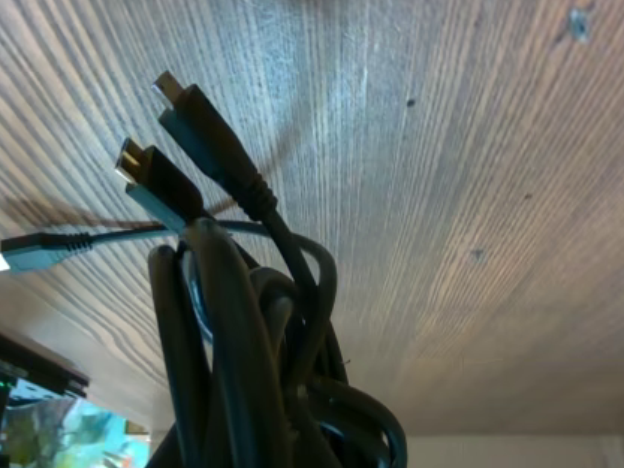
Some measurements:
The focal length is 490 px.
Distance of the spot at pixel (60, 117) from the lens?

Around 172 mm.

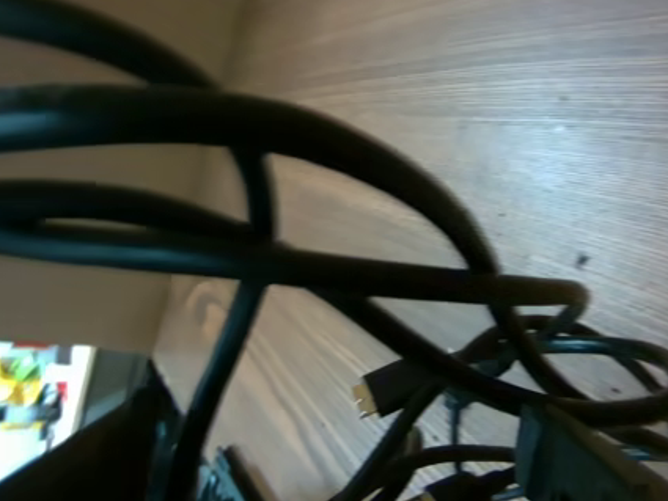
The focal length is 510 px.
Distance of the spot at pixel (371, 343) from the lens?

Around 474 mm.

